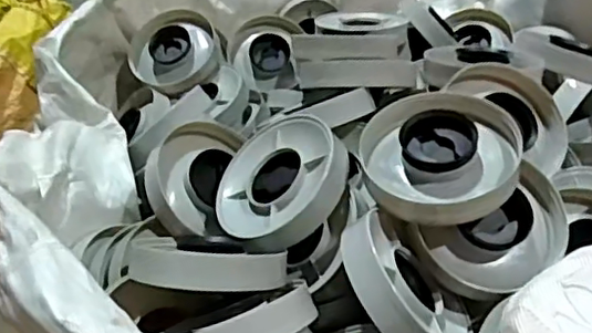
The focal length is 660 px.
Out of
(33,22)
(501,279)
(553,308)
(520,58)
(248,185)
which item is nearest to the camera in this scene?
(553,308)

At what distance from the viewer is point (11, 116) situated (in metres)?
1.738

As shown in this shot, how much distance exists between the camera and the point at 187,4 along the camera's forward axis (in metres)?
1.327

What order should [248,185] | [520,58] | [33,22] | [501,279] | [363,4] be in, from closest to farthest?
[501,279]
[248,185]
[520,58]
[363,4]
[33,22]

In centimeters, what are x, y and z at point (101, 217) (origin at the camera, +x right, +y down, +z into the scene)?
(-23.9, 6.3, 80.9)

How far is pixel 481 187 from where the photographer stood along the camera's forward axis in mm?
668

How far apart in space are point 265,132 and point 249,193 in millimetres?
84

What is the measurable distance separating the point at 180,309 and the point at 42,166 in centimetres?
27.6

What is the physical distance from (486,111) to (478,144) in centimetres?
3.9

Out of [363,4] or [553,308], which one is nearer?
[553,308]

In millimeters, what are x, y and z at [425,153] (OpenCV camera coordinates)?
(132, -13, 681)

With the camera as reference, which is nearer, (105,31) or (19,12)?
(105,31)

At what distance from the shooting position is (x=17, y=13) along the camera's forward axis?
6.096 ft

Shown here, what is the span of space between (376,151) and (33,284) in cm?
36.1

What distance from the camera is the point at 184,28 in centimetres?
119.6

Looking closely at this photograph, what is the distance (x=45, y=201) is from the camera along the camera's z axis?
0.736 m

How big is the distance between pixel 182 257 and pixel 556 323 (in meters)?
0.358

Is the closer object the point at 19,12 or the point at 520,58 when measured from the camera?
the point at 520,58

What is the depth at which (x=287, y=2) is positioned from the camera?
1.450 m

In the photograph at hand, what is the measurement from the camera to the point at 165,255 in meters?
0.643

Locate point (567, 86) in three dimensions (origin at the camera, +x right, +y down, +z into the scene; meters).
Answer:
(0.399, -0.117, 0.989)

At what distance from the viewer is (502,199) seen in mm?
670

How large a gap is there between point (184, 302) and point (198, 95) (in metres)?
0.378
